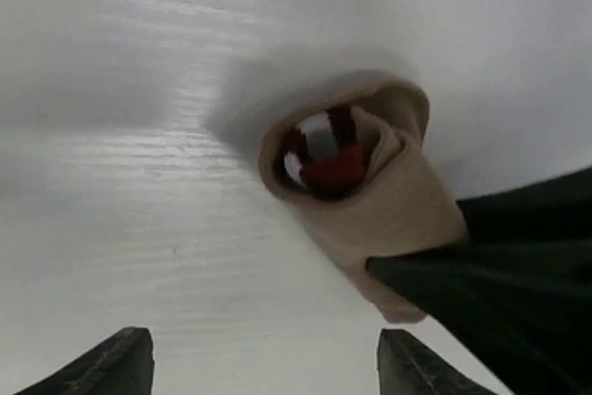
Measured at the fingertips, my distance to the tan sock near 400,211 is 0.061 meters.
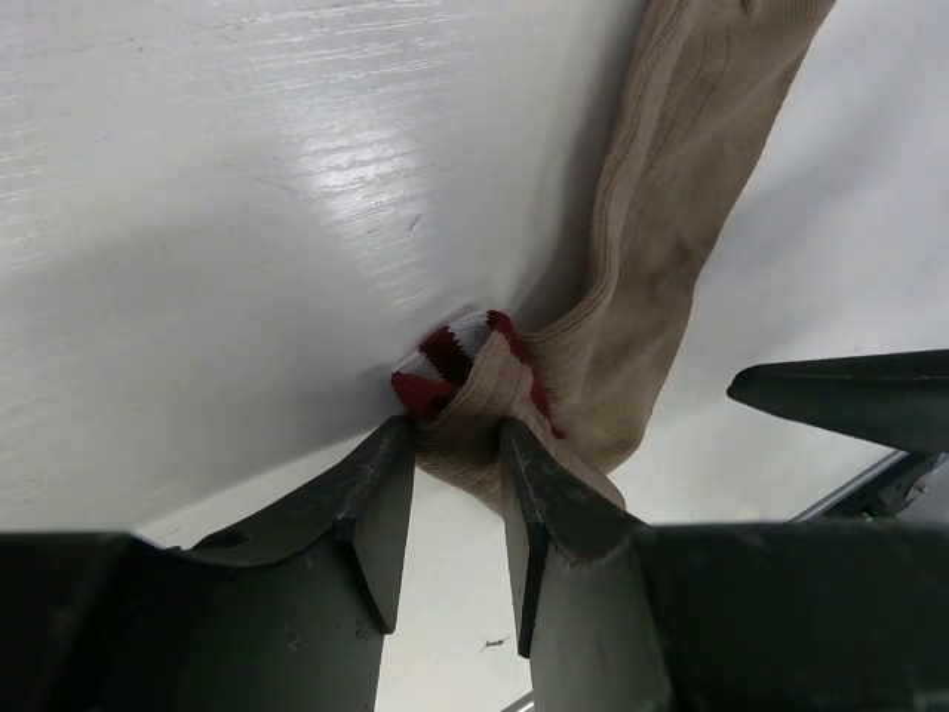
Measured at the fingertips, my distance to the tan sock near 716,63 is 0.112 meters.
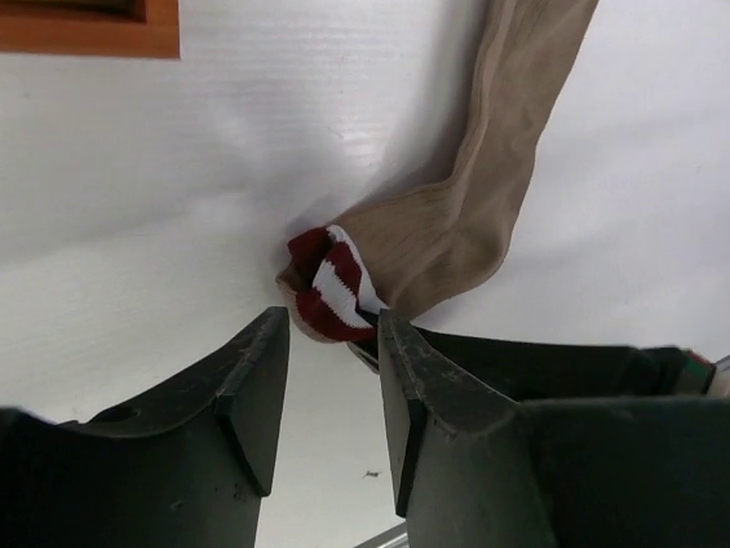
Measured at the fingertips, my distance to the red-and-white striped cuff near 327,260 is 0.050 meters.
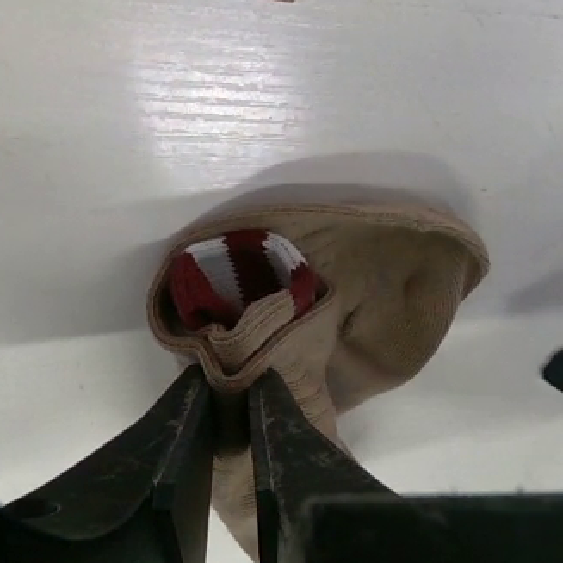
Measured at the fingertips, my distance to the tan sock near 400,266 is 0.051 meters.
